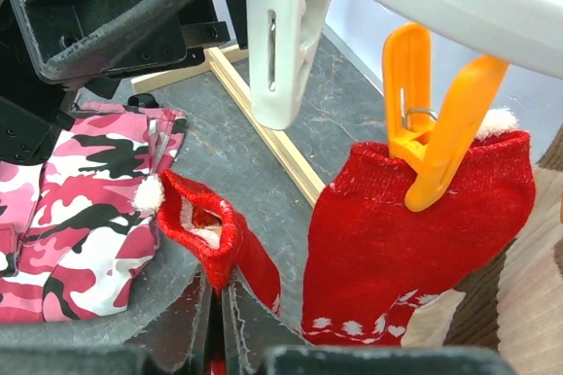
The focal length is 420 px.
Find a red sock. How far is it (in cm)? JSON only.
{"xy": [392, 255], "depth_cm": 16.6}
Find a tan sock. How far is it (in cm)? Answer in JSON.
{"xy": [544, 307], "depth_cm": 15.3}
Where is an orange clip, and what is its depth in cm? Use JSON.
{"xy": [426, 142], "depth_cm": 12.8}
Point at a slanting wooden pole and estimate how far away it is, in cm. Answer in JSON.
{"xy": [300, 171], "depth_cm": 53.4}
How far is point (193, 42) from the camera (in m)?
0.166
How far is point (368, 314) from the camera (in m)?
0.202
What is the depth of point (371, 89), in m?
0.633
